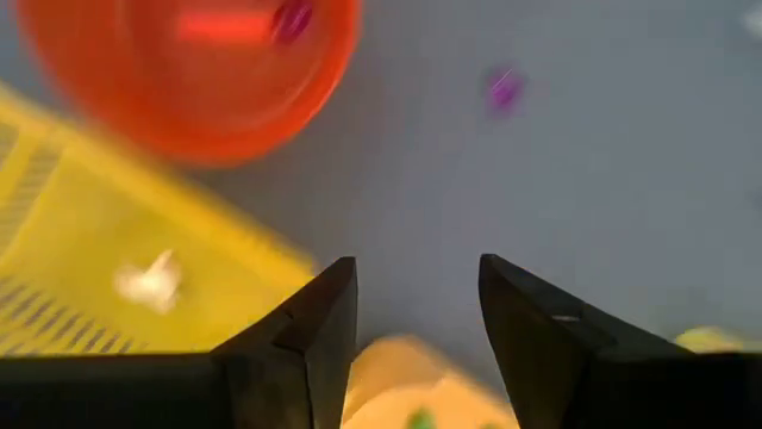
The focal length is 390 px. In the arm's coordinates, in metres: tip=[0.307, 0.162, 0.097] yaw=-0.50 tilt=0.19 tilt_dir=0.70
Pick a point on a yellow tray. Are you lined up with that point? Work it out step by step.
Yellow tray: pixel (97, 212)
Going straight down, the gripper lands at: (385, 214)
Gap right in the image ≈ -0.144 m
Gap up in the image ≈ 0.005 m
Image right, in the arm's axes = (cos(yaw), sin(yaw)) = (cos(-0.50), sin(-0.50)) = (0.878, -0.479)
Image up, in the arm's axes = (-sin(yaw), cos(yaw)) = (0.479, 0.878)
Move = gap right · image right + gap up · image up = -0.144 · (0.878, -0.479) + 0.005 · (0.479, 0.878) = (-0.124, 0.073) m
New position = tip + move = (0.307, 0.162) + (-0.124, 0.073) = (0.183, 0.235) m
Length of the move = √((-0.124)² + 0.073²) = 0.144 m
Lined up (within 0.02 m)? 0.144 ≥ 0.02, so no
